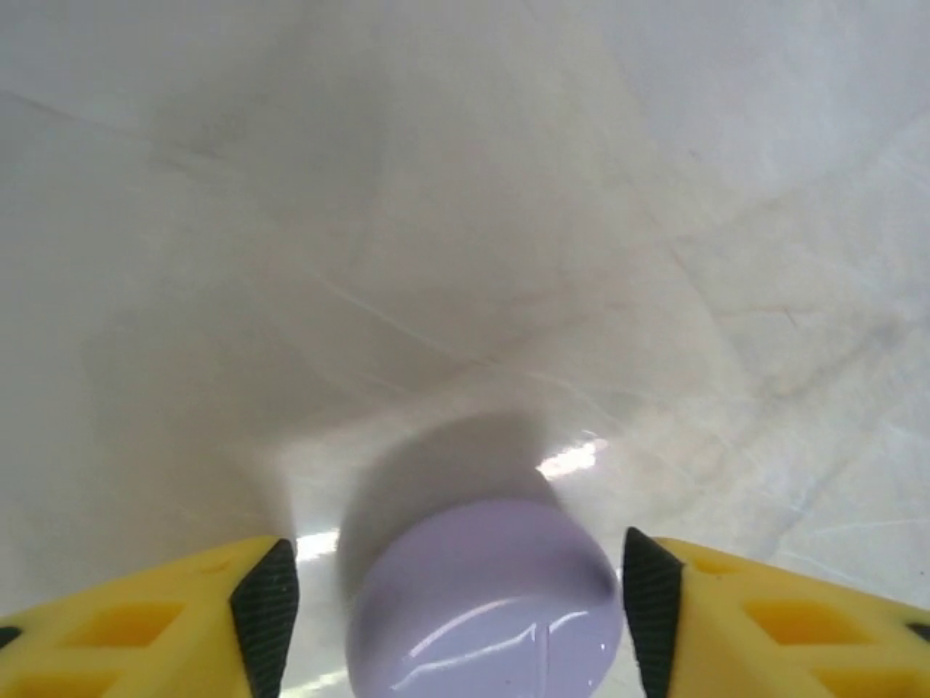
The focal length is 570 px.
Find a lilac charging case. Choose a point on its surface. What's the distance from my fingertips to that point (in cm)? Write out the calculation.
Where the fingertips would meet: at (461, 567), depth ≈ 9.3 cm
Lilac charging case: at (491, 602), depth ≈ 8.3 cm
Ahead = object depth - fingertip depth = 8.3 - 9.3 = -1.0 cm
Right of the fingertips ≈ 0.4 cm
Down from the fingertips ≈ 0.2 cm
Distance = √(ahead² + right² + down²) = √((-1.0)² + 0.4² + 0.2²) = 1.1 cm
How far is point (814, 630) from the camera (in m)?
0.069
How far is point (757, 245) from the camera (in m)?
0.104
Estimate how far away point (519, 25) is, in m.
0.080
